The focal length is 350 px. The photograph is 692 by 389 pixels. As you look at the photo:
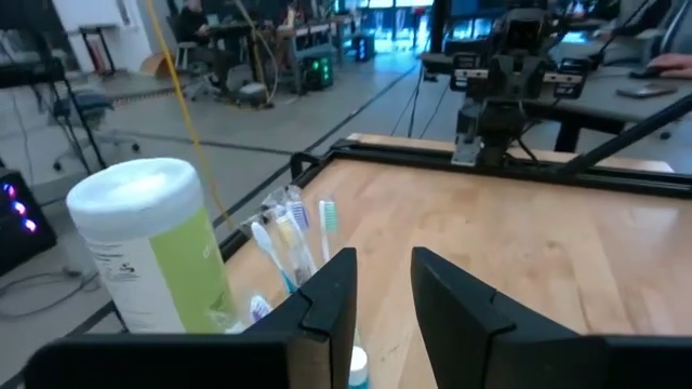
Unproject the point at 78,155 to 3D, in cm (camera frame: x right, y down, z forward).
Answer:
(-233.2, -37.1, 299.1)

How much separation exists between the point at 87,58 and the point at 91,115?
3475 millimetres

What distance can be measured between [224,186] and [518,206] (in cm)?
244.2

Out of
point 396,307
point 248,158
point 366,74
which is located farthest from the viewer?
point 366,74

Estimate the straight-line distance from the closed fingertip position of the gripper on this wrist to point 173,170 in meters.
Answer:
0.287

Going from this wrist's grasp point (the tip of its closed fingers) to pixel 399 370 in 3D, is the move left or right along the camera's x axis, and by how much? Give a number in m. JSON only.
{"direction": "right", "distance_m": 0.044}

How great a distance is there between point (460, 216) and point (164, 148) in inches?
139.58

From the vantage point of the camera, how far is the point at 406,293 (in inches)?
18.37

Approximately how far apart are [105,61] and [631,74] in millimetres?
6870

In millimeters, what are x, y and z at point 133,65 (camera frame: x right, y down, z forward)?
(-3552, -2191, 5728)

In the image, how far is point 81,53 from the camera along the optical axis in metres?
5.416

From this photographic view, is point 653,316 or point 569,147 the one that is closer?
point 653,316

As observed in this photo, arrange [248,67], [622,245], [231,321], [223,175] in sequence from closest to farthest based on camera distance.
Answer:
1. [231,321]
2. [622,245]
3. [223,175]
4. [248,67]

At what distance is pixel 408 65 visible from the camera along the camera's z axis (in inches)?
231.01

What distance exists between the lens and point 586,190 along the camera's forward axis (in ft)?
2.185

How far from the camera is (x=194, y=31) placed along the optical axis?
456.1 centimetres

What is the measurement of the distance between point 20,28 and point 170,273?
97.88 inches

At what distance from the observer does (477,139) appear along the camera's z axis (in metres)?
0.842

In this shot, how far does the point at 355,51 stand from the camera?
5.976 m

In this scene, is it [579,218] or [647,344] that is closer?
[647,344]

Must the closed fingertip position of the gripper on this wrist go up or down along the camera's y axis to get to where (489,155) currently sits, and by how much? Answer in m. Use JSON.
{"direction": "up", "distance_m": 0.110}

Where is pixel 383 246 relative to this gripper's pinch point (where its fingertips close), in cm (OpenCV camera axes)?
(4.5, 5.8, 44.6)

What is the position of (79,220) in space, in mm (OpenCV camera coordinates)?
(-217, 19, 280)

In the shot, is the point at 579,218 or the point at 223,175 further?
the point at 223,175

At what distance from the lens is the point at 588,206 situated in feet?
2.027

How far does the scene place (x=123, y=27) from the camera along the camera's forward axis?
546.0cm

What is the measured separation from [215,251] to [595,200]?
0.654 metres
